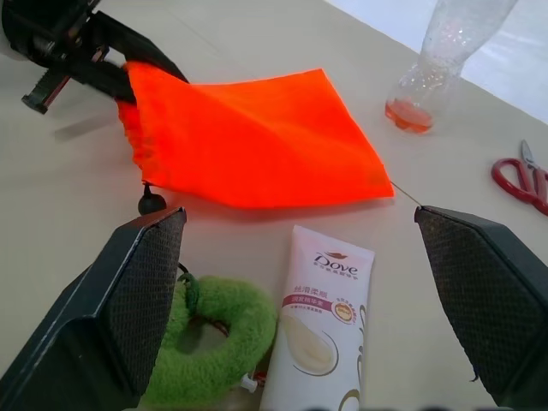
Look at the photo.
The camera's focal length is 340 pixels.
Camera-wise, pixel (264, 184) or pixel (275, 364), which is closer?
pixel (275, 364)
what is distance between pixel (264, 184) and pixel (505, 356)
(in cm) Number only.
19.7
Along the optical axis, what's the offset from pixel (505, 356) to pixel (354, 308), in cm? Number only.
14.2
Which is closest to the camera between pixel (509, 281) and pixel (89, 124)?
pixel (509, 281)
Find the distance between pixel (354, 308) and pixel (275, 364). (in cm) Number only.
6.2
camera to pixel (107, 77) distance pls
(in cm) Number only.
23.4
If I drew a straight line from pixel (89, 124) to pixel (107, 77), how long would it be, in cm? Number only.
5.6
